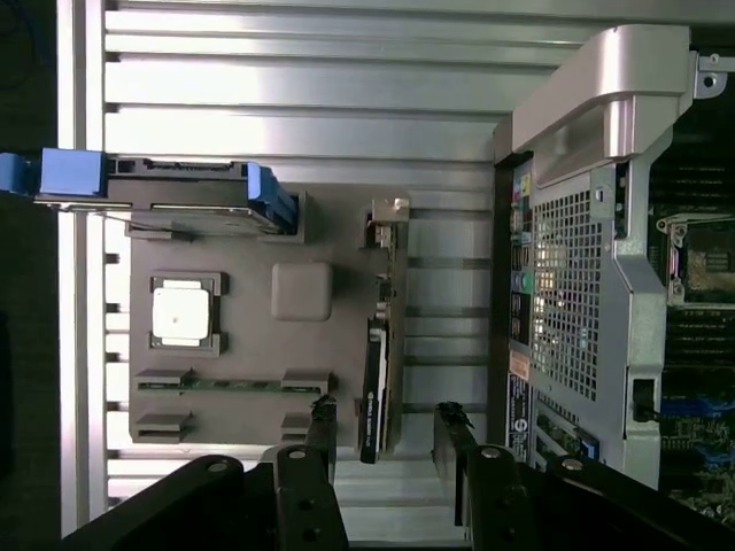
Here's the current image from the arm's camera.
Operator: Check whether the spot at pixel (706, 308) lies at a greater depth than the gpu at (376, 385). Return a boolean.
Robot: True
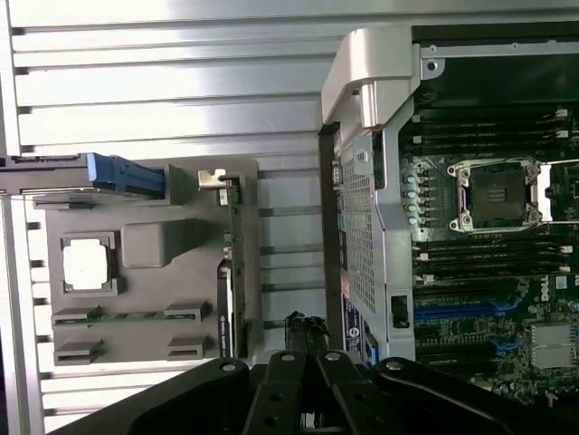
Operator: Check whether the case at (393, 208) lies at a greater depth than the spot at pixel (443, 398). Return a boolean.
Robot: True
